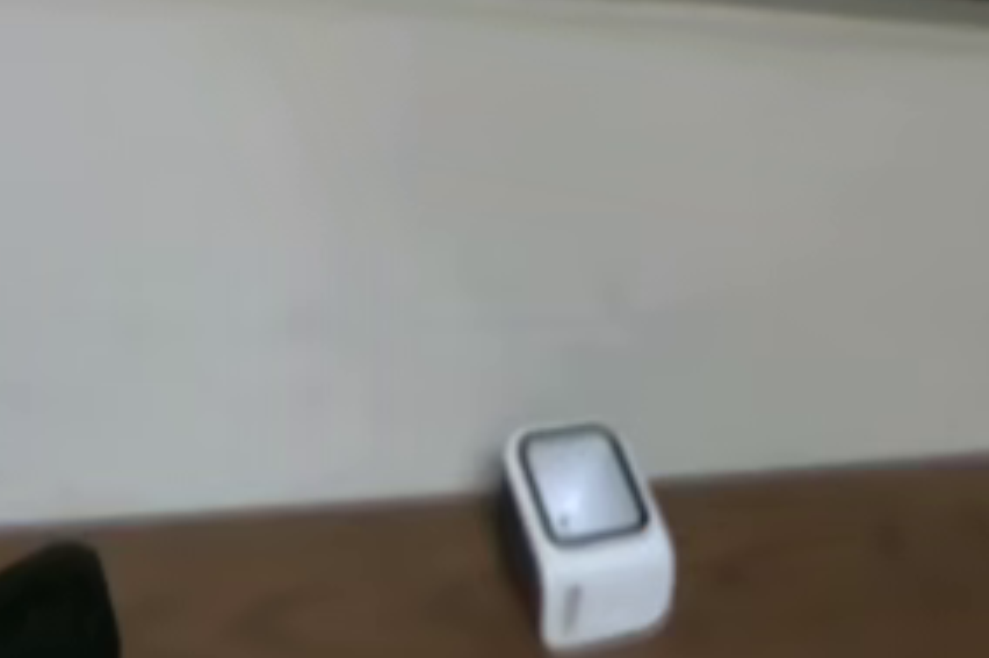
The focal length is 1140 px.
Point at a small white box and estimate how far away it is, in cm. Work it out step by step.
Pixel: (597, 541)
Edge pixels: (572, 426), (608, 642)
Apparent span = √((608 − 572)² + (642 − 426)²) = 219 px
Physical span ≈ 13.6 cm
Depth = focal length × physical span / apparent span = 1140 × 13.6 / 219 = 70.8 cm
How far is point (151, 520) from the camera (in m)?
0.730
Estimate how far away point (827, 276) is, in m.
0.826
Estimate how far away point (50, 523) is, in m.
0.714
